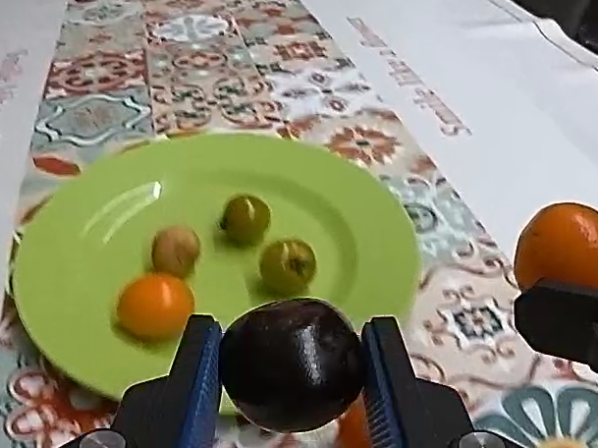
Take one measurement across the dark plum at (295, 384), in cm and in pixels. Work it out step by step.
Actual size ≈ 2.6 cm
Edges: (281, 301), (303, 431)
Apparent size = sqrt((303 - 281)^2 + (431 - 301)^2) = 132 px
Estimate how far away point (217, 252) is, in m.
0.334
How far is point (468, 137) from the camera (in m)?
0.457
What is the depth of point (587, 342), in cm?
11.8
